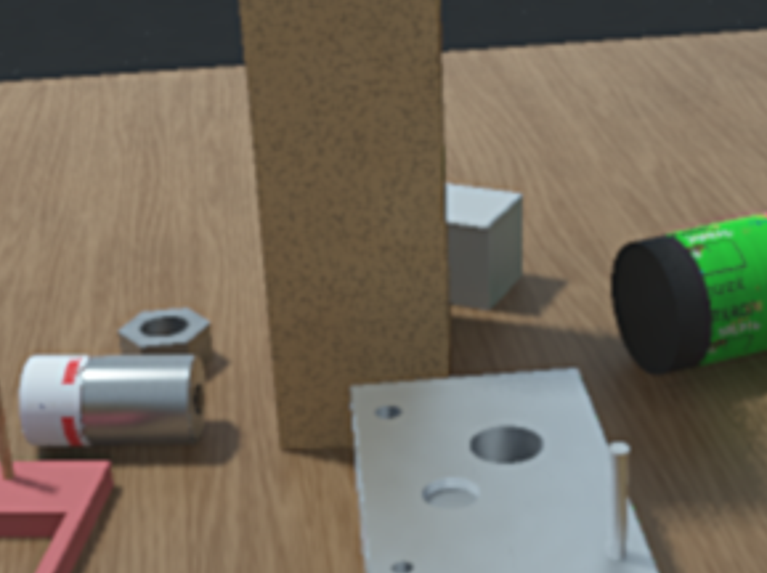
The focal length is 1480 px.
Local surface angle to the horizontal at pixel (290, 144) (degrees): 90
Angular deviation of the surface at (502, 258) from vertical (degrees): 0
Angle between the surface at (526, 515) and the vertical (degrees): 90
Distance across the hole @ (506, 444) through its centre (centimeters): 2
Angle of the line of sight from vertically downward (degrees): 66
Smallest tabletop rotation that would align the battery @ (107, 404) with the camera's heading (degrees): 84
